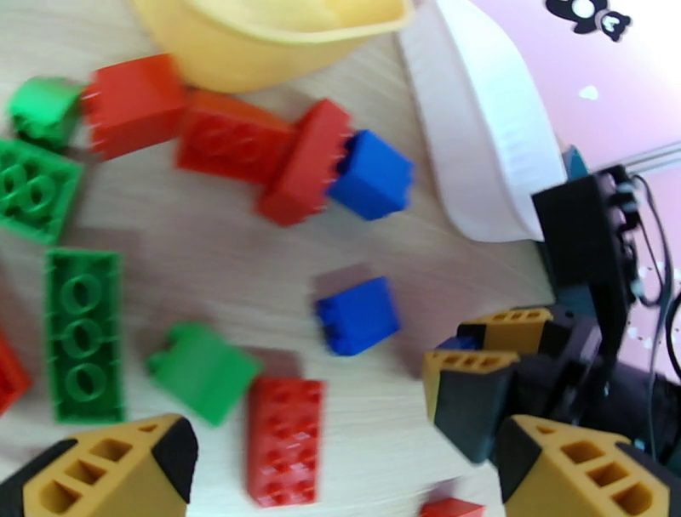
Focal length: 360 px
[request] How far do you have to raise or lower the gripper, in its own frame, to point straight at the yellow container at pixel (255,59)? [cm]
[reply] The gripper should go 10.3 centimetres up.
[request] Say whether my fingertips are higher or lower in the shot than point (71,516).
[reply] The fingertips are higher in the shot.
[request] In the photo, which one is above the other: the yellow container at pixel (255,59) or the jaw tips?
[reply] In the photo, the yellow container at pixel (255,59) is above the jaw tips.
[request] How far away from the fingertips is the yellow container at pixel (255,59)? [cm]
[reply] About 15.2 centimetres straight-line.
